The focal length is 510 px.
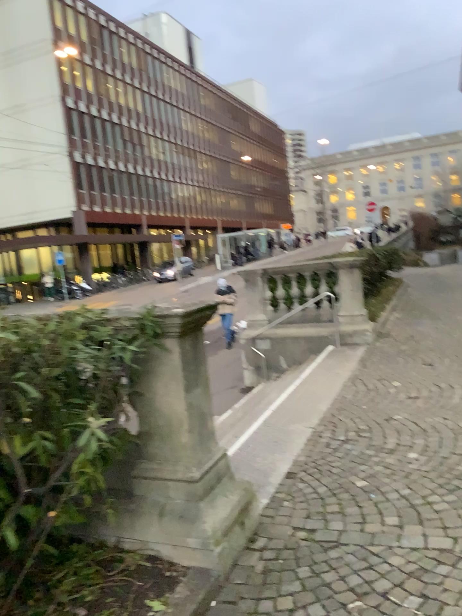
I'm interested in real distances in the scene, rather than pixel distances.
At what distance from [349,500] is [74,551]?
1729mm

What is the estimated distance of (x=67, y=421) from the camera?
229 cm

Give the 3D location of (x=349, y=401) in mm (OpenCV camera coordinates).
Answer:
(1163, 983, 4977)

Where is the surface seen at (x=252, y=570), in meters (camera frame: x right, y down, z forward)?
(0.12, 1.44, 2.72)

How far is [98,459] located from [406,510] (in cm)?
192

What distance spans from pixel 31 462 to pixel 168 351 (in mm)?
891

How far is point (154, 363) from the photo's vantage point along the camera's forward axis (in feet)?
9.37

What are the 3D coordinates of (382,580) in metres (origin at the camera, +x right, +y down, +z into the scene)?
(0.75, 1.36, 2.49)

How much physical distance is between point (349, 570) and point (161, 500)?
3.44ft

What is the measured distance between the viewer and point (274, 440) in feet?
14.7

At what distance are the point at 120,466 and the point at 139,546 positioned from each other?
438 mm

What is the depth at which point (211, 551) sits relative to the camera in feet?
9.16

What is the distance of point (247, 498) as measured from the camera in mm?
3234

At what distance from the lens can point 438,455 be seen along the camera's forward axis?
394 centimetres

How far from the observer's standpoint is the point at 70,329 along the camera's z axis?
261 cm

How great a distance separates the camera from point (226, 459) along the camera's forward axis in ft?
11.0

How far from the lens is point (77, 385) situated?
266cm
